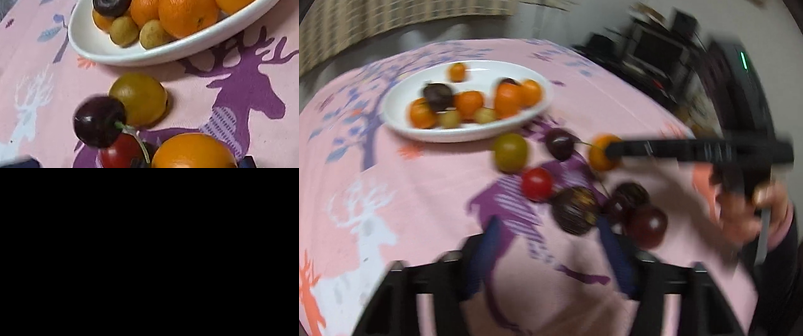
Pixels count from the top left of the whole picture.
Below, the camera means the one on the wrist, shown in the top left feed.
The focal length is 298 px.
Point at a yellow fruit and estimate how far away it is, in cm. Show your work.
Pixel: (139, 99)
Endpoints: (119, 77), (159, 121)
Apparent size = sqrt((159 - 119)**2 + (121 - 77)**2) = 59 px
Actual size ~ 4.1 cm
Depth = focal length * actual size / apparent size = 298 * 4.1 / 59 = 20.7 cm
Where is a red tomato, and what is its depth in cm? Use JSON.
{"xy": [120, 159], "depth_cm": 17.4}
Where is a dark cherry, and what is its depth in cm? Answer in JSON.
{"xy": [98, 121], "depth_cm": 14.5}
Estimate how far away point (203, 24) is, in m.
0.212
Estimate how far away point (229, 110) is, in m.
0.188
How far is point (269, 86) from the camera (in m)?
0.186
